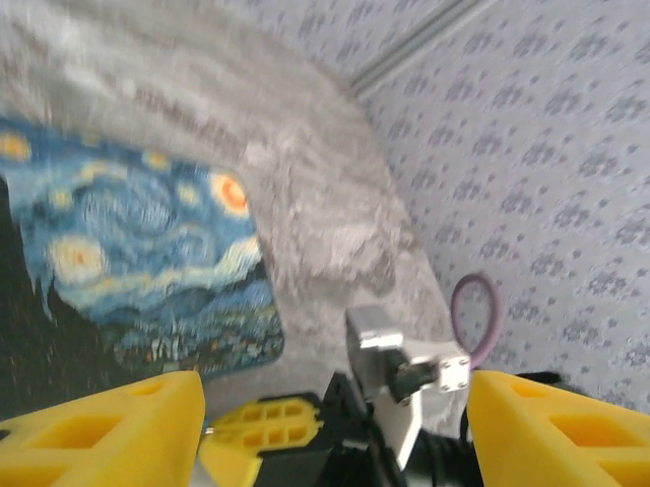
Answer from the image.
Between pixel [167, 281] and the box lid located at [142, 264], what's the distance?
about 1.5 cm

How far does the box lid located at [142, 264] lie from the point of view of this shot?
about 19.5 cm

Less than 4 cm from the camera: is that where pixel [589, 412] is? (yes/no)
no

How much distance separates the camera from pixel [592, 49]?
about 59.7 cm

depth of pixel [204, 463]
about 20.5 cm

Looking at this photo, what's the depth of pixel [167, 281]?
about 20.1 cm

